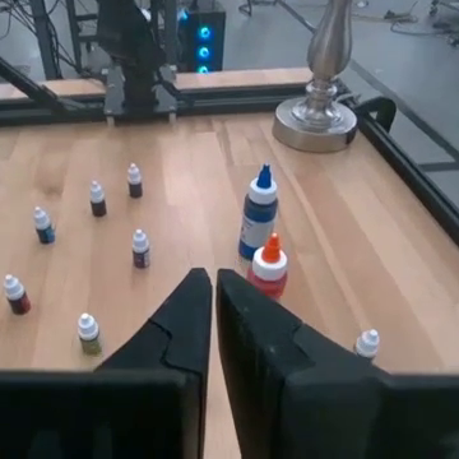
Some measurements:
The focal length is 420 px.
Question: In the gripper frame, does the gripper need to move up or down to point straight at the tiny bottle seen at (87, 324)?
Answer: down

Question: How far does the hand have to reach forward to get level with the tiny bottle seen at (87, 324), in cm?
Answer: 22 cm

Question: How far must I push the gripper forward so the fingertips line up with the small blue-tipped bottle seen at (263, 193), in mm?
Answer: 307 mm

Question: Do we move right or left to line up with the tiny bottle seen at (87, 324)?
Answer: left

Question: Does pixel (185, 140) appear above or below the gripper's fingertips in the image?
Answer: above

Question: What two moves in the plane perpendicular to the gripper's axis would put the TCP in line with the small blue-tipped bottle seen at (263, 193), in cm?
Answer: 8 cm to the right and 6 cm down

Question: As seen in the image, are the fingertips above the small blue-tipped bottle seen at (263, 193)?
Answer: no

